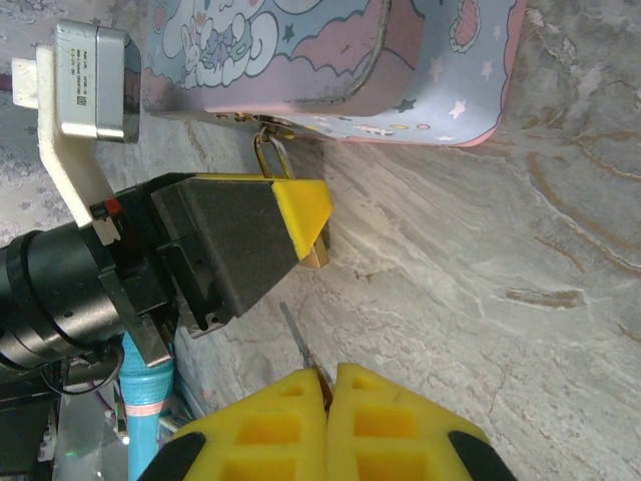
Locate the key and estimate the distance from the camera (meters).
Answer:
[297,336], 0.227 meters

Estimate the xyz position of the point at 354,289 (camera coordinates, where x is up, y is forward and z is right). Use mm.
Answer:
(-24, 196, 16)

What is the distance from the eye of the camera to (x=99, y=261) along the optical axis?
5.60 inches

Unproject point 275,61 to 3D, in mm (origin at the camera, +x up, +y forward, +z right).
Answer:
(57, 123, -15)

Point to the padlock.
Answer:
(267, 150)

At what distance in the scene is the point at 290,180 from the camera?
0.17 m

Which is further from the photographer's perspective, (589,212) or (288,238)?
(288,238)

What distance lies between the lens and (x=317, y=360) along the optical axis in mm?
214

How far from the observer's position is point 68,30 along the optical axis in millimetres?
140

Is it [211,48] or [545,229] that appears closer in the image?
[545,229]

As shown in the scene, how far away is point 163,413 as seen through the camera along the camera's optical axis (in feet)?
1.10

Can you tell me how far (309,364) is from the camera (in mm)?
219

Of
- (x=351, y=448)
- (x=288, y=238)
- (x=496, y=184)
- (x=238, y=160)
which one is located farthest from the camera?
(x=238, y=160)

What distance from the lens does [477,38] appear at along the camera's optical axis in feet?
0.39

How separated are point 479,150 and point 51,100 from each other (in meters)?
0.16

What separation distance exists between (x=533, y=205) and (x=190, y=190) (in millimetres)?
125

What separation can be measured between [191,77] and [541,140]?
142 millimetres

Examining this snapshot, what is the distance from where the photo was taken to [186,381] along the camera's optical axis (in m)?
0.34

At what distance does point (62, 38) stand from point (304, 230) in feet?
0.38
